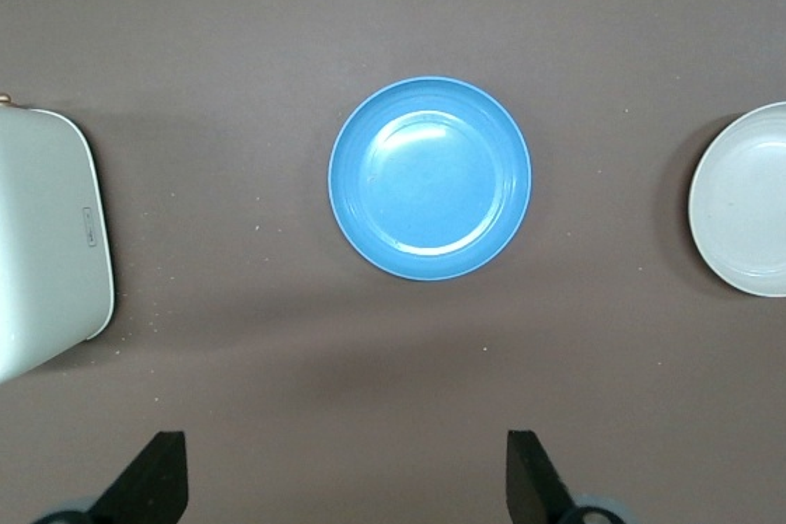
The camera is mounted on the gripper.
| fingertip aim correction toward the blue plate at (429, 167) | 6 centimetres right, 10 centimetres up. |
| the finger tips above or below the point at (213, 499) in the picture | Above. |
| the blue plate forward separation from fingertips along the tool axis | 39 centimetres. |
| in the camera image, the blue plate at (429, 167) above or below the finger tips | Above. |
